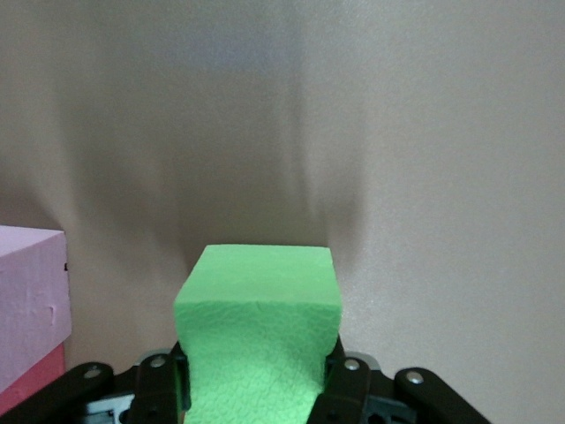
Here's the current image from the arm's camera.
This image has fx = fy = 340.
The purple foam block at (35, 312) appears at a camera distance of 6.2 inches.
